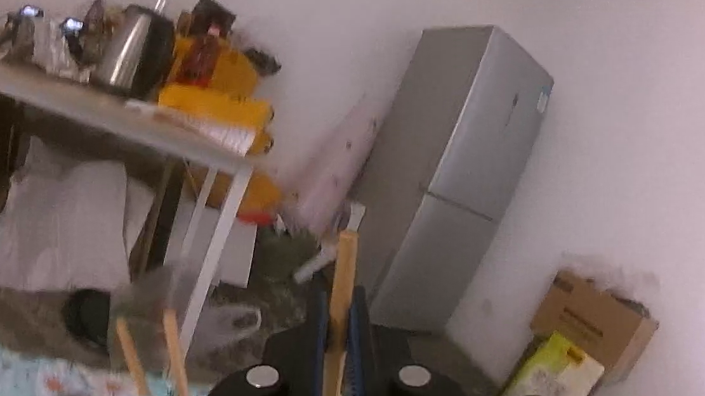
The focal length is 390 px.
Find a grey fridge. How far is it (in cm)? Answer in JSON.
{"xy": [463, 174], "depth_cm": 177.6}
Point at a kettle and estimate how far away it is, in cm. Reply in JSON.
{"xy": [133, 47], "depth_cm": 74.0}
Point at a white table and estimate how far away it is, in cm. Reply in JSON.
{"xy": [76, 104], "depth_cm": 59.9}
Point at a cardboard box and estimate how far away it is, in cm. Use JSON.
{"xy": [590, 320], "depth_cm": 118.6}
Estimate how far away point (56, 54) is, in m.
0.650
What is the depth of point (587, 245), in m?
1.556
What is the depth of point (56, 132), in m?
1.338
